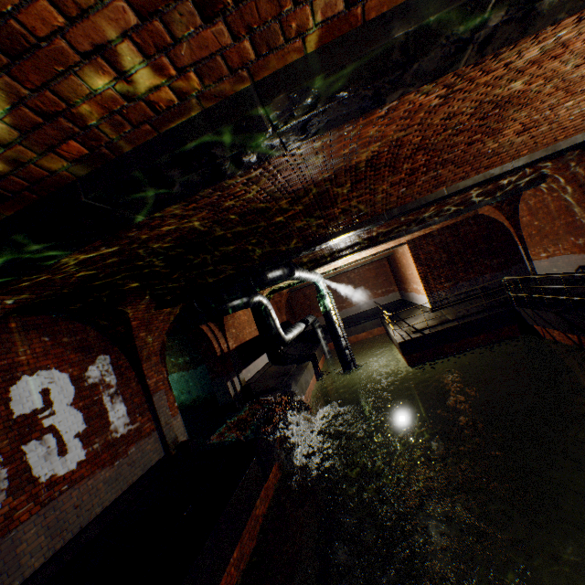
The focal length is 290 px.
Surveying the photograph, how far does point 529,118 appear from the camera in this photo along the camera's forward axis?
4.54 metres

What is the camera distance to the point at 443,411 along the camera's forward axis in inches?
522

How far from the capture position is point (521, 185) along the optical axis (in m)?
9.93

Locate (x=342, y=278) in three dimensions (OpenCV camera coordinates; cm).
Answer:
(444, -126, 2609)

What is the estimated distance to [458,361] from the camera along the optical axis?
13.1 metres

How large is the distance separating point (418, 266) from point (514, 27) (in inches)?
579

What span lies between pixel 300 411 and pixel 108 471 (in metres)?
7.21

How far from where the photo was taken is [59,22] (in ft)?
3.80

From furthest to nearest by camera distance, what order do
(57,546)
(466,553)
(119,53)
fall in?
1. (466,553)
2. (57,546)
3. (119,53)

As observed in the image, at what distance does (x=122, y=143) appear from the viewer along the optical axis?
67.9 inches

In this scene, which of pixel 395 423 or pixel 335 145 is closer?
pixel 335 145

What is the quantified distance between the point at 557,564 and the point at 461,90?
11382mm

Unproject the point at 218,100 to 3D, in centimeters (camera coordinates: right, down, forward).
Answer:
(-41, -108, 164)

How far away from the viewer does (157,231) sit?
12.4 ft

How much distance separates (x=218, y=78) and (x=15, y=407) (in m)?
6.35

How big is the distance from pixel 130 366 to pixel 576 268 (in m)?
16.1

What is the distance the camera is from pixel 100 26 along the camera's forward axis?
1.20 metres

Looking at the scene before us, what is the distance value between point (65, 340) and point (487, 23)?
7.86 metres

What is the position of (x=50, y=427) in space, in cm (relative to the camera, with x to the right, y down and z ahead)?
(-445, 248, 538)

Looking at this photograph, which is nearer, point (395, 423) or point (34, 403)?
point (34, 403)

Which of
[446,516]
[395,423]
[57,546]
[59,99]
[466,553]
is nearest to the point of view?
[59,99]

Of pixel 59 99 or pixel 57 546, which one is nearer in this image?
pixel 59 99

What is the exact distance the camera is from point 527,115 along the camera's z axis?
14.6 feet
